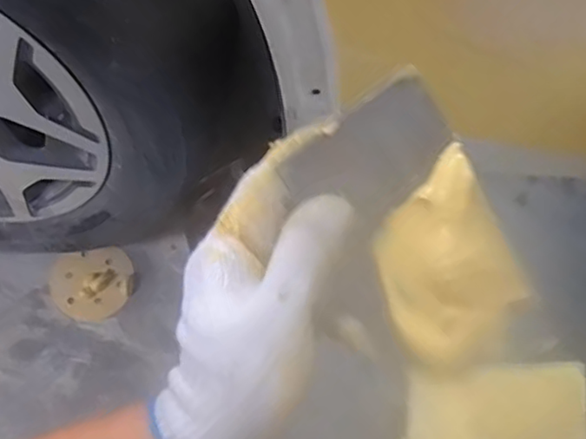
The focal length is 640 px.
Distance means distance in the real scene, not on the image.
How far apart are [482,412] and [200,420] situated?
126mm

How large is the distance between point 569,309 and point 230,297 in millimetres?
796

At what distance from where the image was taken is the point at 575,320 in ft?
3.189

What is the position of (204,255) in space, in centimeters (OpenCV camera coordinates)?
(-4.3, 1.6, 29.8)

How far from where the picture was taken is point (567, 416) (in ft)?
1.010

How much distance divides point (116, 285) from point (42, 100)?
0.381 m

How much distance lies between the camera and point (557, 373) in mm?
312

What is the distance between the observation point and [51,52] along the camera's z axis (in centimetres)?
51.2

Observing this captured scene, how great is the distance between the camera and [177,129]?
583mm

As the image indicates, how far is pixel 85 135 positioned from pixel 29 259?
37.0cm

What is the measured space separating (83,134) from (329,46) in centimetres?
29.6

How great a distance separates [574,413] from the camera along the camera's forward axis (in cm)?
30.8

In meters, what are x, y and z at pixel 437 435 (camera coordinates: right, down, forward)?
(0.062, 0.096, 0.313)

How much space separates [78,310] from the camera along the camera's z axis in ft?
2.906

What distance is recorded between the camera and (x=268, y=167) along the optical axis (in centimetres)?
29.2

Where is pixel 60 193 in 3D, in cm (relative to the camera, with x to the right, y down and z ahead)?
(-28.1, -3.0, 73.7)

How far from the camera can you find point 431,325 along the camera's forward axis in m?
0.305

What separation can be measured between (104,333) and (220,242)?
25.33 inches
